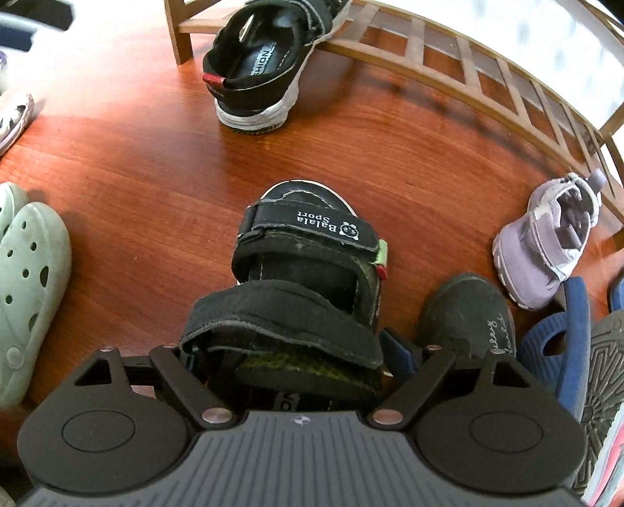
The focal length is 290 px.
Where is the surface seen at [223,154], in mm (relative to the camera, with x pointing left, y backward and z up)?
(65, -222, 88)

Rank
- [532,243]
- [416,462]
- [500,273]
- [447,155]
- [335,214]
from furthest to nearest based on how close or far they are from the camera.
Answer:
[447,155]
[500,273]
[532,243]
[335,214]
[416,462]

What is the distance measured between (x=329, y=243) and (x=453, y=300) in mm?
91

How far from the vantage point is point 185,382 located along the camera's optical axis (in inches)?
2.67

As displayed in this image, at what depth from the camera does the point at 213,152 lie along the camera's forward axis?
223mm

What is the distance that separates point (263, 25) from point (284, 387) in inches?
9.86

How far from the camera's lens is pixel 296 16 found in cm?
14.9

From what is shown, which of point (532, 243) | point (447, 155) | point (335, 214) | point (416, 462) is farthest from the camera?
point (447, 155)

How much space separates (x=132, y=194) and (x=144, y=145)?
0.056 m

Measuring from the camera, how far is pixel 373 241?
5.55 inches

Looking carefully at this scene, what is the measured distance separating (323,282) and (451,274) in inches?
4.87

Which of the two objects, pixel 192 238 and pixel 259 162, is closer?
pixel 192 238

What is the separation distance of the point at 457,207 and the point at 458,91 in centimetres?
11.8

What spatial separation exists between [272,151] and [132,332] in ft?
0.574

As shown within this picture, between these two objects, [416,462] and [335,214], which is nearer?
[416,462]

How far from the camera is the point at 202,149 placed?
22.3cm

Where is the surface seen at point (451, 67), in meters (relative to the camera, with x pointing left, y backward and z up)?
(-0.227, -0.327, 0.295)

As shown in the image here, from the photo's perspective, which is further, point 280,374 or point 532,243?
point 532,243

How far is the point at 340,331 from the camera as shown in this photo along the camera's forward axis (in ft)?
0.283

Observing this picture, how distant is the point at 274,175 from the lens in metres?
0.218

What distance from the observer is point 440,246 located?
208 millimetres

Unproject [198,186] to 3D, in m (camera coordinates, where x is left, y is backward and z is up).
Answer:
(0.080, -0.209, 0.058)

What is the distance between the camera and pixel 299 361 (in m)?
0.084
